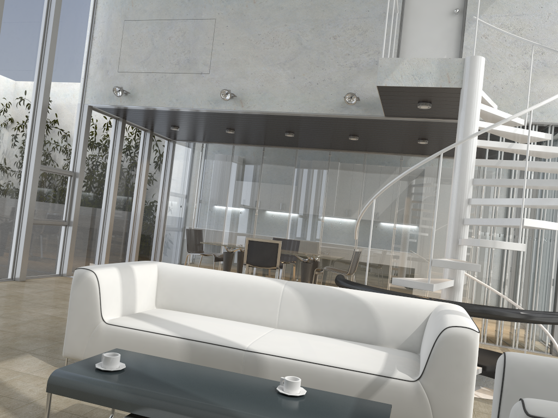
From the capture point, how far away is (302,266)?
747 cm

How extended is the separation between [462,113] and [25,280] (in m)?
6.01

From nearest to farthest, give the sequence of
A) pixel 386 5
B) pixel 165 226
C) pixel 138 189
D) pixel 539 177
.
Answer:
1. pixel 539 177
2. pixel 386 5
3. pixel 138 189
4. pixel 165 226

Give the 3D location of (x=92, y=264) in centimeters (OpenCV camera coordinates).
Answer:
(-315, 94, 819)

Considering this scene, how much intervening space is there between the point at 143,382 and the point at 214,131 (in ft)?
22.7

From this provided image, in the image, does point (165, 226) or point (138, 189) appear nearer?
point (138, 189)

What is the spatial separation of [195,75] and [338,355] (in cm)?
524

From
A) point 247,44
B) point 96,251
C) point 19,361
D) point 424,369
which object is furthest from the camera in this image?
point 96,251

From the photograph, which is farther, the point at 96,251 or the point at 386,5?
the point at 96,251

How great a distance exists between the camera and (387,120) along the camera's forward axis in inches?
253

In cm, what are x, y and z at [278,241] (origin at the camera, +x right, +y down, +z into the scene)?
(0, 48, 715)

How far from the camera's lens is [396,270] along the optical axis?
8.73 m

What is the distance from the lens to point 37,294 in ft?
18.9

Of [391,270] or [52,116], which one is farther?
[391,270]

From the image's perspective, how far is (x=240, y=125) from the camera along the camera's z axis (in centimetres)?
789

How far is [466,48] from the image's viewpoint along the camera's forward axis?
19.8ft

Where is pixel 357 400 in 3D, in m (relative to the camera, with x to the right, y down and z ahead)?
(0.35, 0.85, 2.14)

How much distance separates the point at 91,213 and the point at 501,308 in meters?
6.53

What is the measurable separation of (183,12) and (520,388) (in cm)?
682

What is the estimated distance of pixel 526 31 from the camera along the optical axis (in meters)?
5.84

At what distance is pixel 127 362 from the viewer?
232cm

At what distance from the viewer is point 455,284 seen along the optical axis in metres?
4.65

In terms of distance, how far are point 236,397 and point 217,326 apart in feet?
4.37
